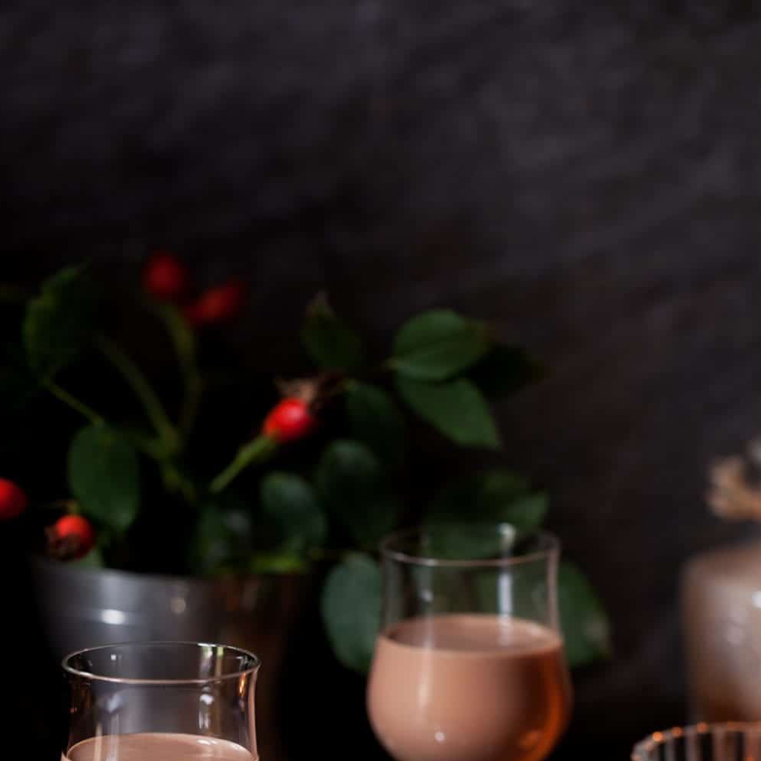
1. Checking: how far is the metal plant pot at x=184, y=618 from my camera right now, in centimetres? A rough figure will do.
From where the picture was taken, the metal plant pot at x=184, y=618 is about 85 centimetres away.
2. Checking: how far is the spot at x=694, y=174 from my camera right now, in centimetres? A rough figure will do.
From where the picture was taken, the spot at x=694, y=174 is about 96 centimetres away.
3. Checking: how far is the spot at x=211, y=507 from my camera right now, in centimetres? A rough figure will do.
From where the picture was taken, the spot at x=211, y=507 is about 87 centimetres away.
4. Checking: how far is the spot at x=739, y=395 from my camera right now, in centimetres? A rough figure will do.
From where the picture was taken, the spot at x=739, y=395 is about 99 centimetres away.
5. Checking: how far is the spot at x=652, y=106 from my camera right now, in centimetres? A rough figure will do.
From where the picture was taken, the spot at x=652, y=106 is about 95 centimetres away.
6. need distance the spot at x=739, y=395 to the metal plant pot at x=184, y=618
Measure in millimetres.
A straight line from the spot at x=739, y=395 to the metal plant pot at x=184, y=618 would be 259 millimetres long.
